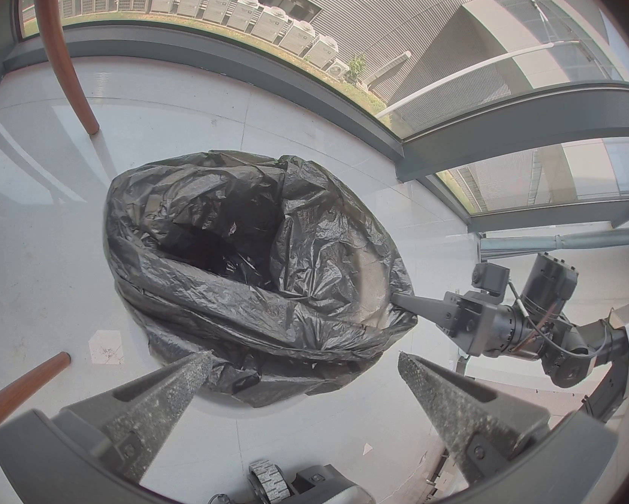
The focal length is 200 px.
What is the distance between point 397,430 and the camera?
791mm

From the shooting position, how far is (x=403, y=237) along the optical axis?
79.6cm

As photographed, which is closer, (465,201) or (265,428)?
(265,428)

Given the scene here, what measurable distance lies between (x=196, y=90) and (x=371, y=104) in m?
0.549

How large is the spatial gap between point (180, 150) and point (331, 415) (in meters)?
0.807

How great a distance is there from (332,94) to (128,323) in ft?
2.539

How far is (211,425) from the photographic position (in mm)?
297

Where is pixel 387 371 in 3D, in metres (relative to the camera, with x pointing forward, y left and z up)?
(0.692, -0.302, -0.478)

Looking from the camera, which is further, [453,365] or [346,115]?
[453,365]

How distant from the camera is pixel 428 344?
969 millimetres

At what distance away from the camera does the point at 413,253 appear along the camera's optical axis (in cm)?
84.6

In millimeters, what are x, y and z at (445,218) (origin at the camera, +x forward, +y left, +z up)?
(1223, -911, 238)

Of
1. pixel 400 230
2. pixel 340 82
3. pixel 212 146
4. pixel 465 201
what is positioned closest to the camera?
pixel 212 146

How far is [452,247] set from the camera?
128.6cm

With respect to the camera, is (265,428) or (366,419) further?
(366,419)

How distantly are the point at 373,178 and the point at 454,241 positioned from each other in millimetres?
1095

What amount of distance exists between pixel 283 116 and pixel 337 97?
0.209 metres

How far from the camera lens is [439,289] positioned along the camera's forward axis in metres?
1.061

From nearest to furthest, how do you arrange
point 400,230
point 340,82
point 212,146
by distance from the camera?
1. point 212,146
2. point 340,82
3. point 400,230

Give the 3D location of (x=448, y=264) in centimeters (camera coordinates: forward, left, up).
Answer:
(120.8, -92.3, -7.8)

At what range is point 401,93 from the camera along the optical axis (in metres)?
0.518

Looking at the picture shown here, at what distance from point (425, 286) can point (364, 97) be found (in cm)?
87.8

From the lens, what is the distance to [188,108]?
12.49 inches
